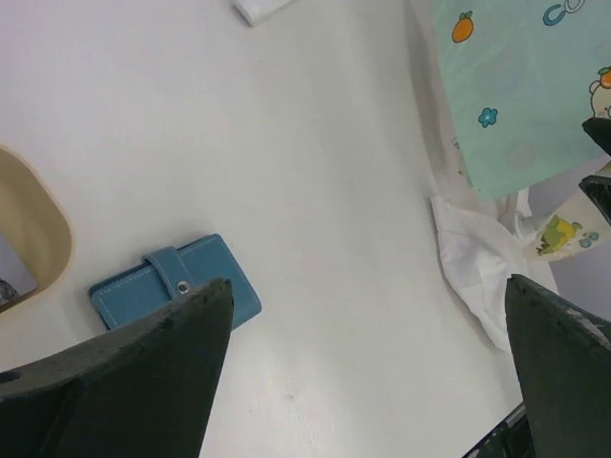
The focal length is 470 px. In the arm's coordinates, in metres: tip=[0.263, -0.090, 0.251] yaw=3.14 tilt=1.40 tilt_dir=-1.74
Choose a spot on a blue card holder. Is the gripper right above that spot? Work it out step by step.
Blue card holder: at (137, 292)
Where the gripper would land: (118, 366)
Gap right in the picture ≈ -0.005 m (measured in the arm's xy plane; from this camera angle, the point appears right of the landing spot)
Gap up in the picture ≈ 0.045 m
Picture right, in the arm's axes = (cos(yaw), sin(yaw)) = (cos(3.14), sin(3.14)) = (-1.000, 0.002)
Picture up, in the arm's axes = (-sin(yaw), cos(yaw)) = (-0.002, -1.000)
Move = gap right · picture right + gap up · picture up = -0.005 · (-1.000, 0.002) + 0.045 · (-0.002, -1.000) = (0.005, -0.045) m
Goal = tip + move = (0.263, -0.090) + (0.005, -0.045) = (0.268, -0.135) m
Length of the move = √(0.005² + (-0.045)²) = 0.045 m
Lined up (within 0.02 m)? 0.045 ≥ 0.02, so no
